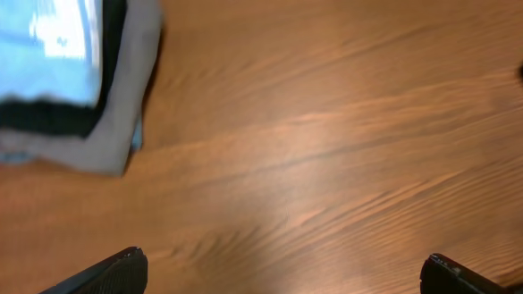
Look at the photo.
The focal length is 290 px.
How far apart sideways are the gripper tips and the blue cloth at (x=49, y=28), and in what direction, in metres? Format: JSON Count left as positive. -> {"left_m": 0.292}
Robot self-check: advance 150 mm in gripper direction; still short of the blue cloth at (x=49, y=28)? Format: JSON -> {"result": true}
